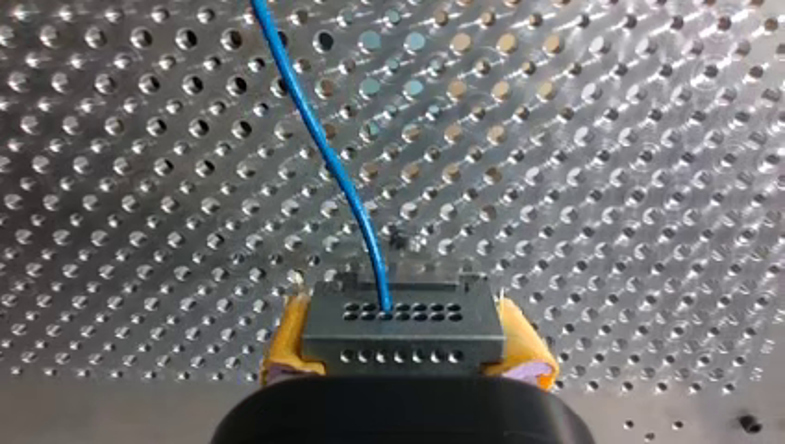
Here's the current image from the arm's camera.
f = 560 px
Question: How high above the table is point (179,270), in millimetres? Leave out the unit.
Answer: 0

